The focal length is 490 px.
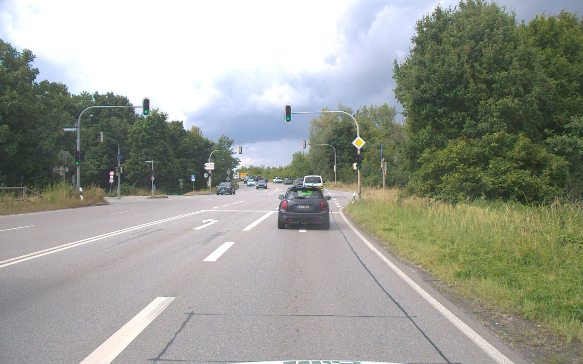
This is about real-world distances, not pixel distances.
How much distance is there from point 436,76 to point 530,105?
15.0 ft

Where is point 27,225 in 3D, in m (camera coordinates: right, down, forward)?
(-9.29, 1.53, 16.92)

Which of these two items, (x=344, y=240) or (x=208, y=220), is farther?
(x=208, y=220)

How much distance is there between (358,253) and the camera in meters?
10.9

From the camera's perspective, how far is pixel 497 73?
23.4 m

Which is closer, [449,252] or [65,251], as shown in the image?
[449,252]

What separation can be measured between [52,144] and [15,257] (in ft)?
77.7

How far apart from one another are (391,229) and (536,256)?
665cm

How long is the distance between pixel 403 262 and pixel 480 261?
1464 mm

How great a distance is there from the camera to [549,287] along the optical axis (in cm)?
640

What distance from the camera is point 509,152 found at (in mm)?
22599

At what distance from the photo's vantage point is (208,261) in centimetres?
955

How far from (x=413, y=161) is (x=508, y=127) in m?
7.10

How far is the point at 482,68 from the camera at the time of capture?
945 inches

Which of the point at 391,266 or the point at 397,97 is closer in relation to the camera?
the point at 391,266

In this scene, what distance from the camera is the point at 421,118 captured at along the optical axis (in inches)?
1050

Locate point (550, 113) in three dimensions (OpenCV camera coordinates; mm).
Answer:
(13263, -3235, 25531)

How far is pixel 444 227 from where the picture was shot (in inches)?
558

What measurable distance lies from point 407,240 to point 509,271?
14.6 ft

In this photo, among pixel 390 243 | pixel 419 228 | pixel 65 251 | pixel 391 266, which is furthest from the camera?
pixel 419 228

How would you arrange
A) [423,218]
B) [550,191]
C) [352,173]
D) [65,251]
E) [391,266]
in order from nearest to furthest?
[391,266]
[65,251]
[423,218]
[550,191]
[352,173]

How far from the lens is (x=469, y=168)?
2336cm

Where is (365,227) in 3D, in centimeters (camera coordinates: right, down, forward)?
(237, 160, 1680)
